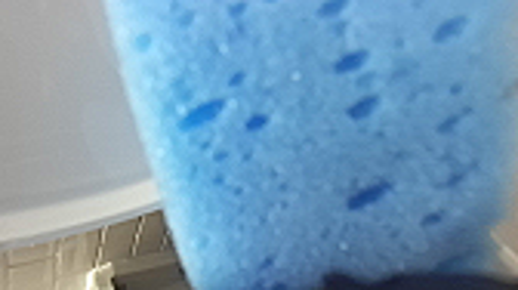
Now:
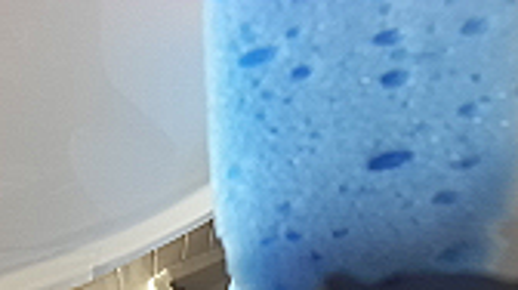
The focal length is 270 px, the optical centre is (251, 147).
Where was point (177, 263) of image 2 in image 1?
[124, 259]
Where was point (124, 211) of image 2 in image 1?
[41, 190]
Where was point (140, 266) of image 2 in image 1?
[85, 253]
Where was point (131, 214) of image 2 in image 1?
[47, 195]
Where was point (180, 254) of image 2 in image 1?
[130, 250]
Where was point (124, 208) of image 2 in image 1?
[42, 187]
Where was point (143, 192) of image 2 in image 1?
[67, 174]
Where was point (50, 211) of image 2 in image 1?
out of view
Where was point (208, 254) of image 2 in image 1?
[159, 255]
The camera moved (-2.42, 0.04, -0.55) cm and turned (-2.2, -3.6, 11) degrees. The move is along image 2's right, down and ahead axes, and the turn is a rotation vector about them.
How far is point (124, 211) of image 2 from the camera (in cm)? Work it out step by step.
Match in image 1: (41, 190)
Lens distortion: small
Corrected for the turn = (41, 190) rotated by (2.2, 3.6, -11) degrees = (79, 213)
Disparity in x = 79 - 124 = -45 px
Pixels from centre = 79 - 251 = -172 px
Depth = (focal length * move right - pixels from centre * move ahead) / disparity = (270 * (-2.42) - (-172) * (-0.55)) / (-45) = (-653.4 - 94.6) / (-45) = -748 / (-45) = 16.6 cm
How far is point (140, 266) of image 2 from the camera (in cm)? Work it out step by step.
Match in image 1: (85, 253)
Lens distortion: small
Corrected for the turn = (85, 253) rotated by (2.2, 3.6, -11) degrees = (131, 265)
Disparity in x = 131 - 140 = -9 px, too small to triangulate
Depth: about 64.2 cm
